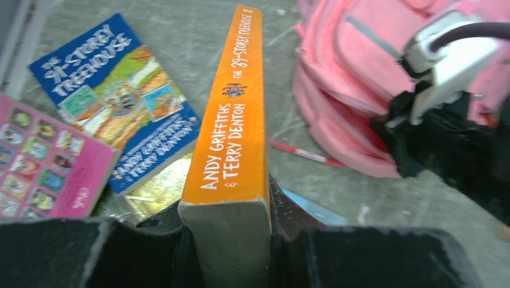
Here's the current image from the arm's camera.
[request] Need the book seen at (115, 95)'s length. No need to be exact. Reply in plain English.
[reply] Taking its longest dimension, the book seen at (115, 95) measures about 20 cm.
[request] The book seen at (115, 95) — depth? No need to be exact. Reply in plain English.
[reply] The image puts the book seen at (115, 95) at a depth of 32 cm.
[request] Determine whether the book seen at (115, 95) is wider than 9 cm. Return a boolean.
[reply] True
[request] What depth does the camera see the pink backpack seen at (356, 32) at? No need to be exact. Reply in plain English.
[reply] The distance between the lens and the pink backpack seen at (356, 32) is 36 cm.
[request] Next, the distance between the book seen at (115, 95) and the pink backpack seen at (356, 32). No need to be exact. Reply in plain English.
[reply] Going straight from the book seen at (115, 95) to the pink backpack seen at (356, 32) covers 33 cm.
